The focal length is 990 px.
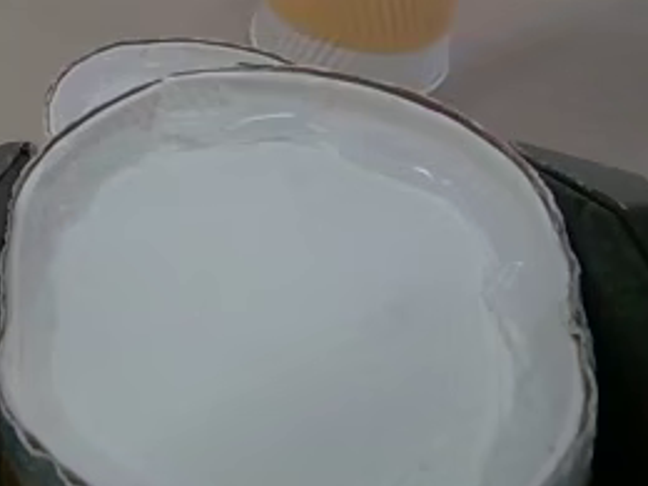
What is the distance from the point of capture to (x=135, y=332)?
0.072 metres

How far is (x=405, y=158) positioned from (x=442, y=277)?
0.012m

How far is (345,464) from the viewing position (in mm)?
68

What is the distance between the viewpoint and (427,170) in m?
0.085

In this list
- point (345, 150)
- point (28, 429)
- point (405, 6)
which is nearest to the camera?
point (28, 429)

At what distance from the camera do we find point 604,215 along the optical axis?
0.264 feet

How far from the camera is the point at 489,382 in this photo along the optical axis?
7.3 centimetres

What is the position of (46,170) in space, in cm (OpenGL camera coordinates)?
(-2.3, 0.6, -7.9)

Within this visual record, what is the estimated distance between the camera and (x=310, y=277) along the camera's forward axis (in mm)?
78

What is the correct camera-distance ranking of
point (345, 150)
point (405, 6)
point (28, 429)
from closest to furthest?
1. point (28, 429)
2. point (345, 150)
3. point (405, 6)

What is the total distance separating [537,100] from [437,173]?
0.865 ft

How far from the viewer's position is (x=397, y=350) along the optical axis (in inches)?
2.93

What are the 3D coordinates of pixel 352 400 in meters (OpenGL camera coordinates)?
(0.002, -0.011, -0.072)

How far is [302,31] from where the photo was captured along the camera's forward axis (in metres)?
0.313

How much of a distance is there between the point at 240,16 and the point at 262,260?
0.281 meters

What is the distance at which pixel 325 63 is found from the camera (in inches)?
12.39

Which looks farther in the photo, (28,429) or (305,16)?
(305,16)

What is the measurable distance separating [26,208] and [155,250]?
0.011m

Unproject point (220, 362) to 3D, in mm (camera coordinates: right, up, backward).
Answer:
(-7, -9, -72)

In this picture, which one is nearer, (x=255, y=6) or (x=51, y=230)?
(x=51, y=230)

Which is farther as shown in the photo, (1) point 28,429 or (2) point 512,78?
(2) point 512,78

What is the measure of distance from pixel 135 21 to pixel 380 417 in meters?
0.287
